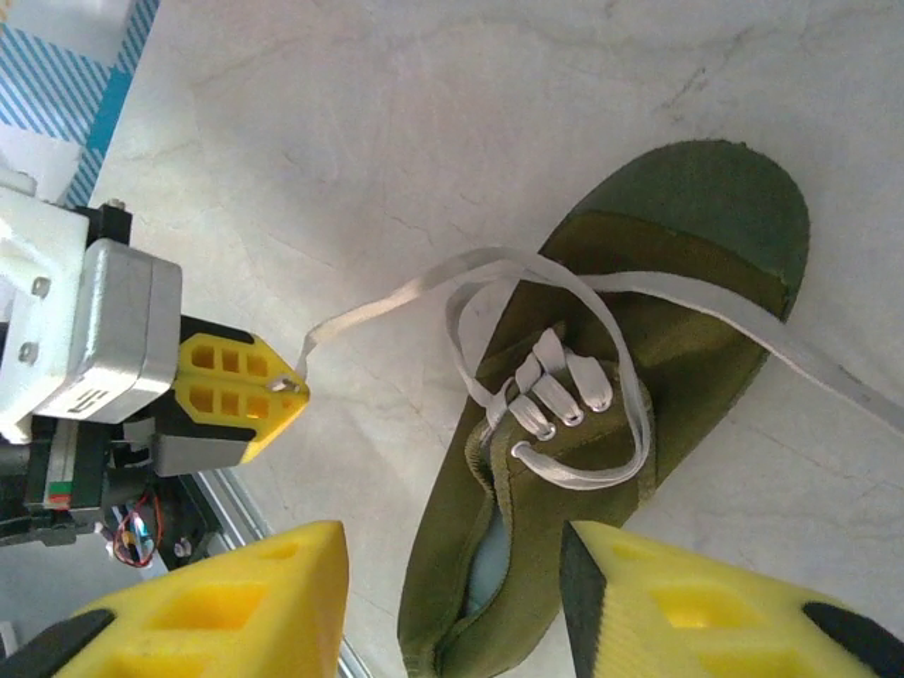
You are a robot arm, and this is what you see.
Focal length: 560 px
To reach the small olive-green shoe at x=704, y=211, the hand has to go right.
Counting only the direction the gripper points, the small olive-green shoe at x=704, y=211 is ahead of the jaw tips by 134 mm.
